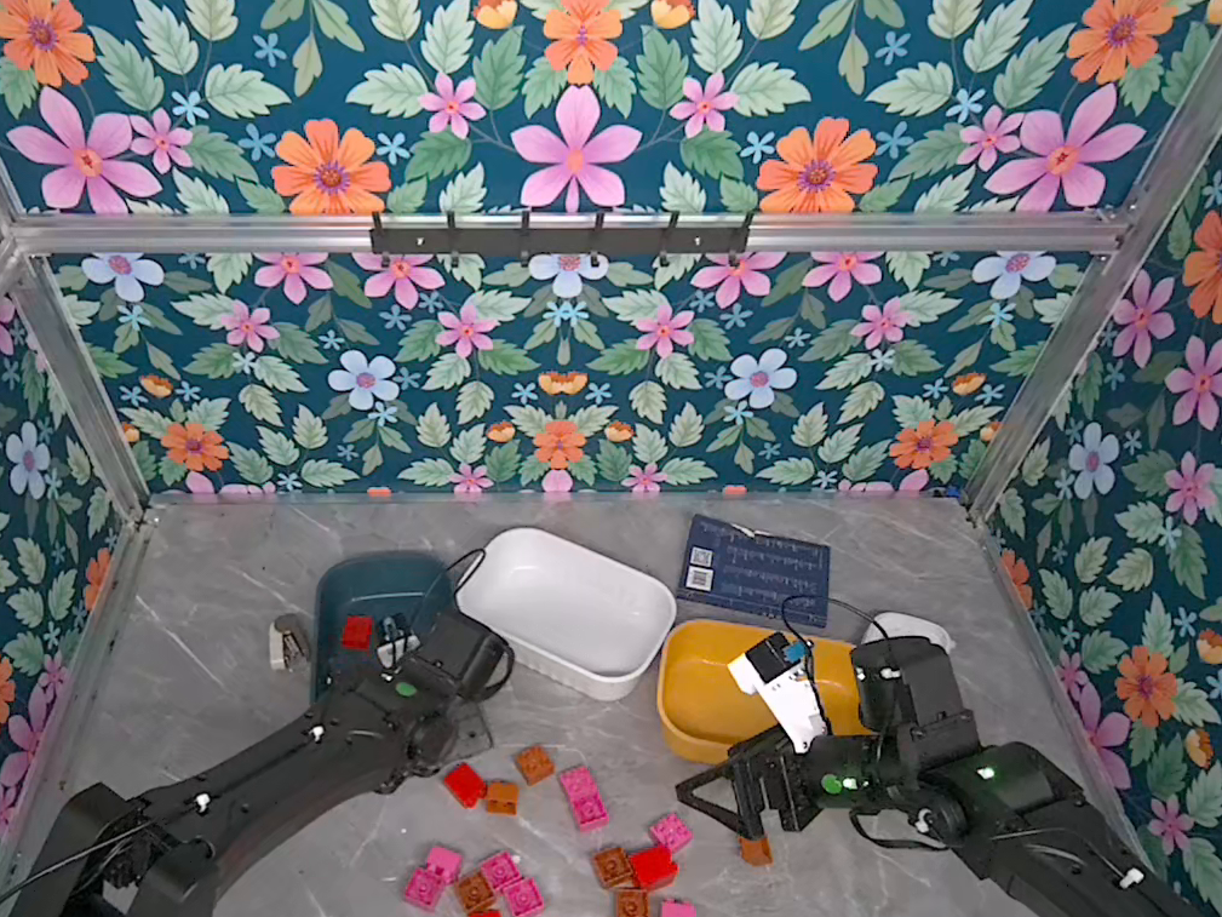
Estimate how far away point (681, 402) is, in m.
1.145
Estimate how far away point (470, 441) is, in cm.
118.7
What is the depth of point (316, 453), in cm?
119.4
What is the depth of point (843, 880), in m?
0.895
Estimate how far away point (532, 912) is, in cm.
86.2
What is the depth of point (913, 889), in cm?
88.6
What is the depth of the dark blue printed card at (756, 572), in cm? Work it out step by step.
Edges: (684, 555), (828, 589)
Physical size ≈ 18.1 cm
Size in pixels = √((828 − 684)² + (589 − 555)²) = 148 px
Focal length ≈ 890 px
Distance from the camera = focal length × physical size / size in pixels = 890 × 18.1 / 148 = 108.8 cm
